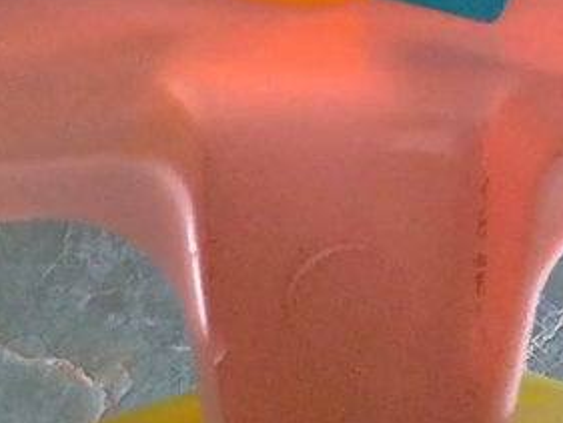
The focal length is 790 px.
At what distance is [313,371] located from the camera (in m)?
0.068

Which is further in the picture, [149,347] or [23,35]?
[149,347]

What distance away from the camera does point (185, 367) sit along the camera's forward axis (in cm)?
12.8

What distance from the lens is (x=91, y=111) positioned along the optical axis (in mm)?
61

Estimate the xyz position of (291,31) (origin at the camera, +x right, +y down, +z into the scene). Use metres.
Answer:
(0.001, -0.015, 0.066)

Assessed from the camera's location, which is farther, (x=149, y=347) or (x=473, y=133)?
(x=149, y=347)

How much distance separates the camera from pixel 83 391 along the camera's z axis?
129 mm

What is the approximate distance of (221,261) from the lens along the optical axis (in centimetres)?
6.4

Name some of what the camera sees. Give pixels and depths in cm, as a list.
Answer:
- pink dustpan [345,287]: 6.5 cm

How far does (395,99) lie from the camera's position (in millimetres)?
61

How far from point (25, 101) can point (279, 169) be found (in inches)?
0.82

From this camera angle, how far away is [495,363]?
0.215ft

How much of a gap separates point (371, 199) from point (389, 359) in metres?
0.014

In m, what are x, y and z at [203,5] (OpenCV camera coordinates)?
(-0.007, -0.018, 0.068)

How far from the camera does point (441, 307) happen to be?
6.5 cm

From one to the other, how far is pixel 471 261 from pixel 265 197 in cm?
1.7

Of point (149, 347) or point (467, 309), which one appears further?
point (149, 347)
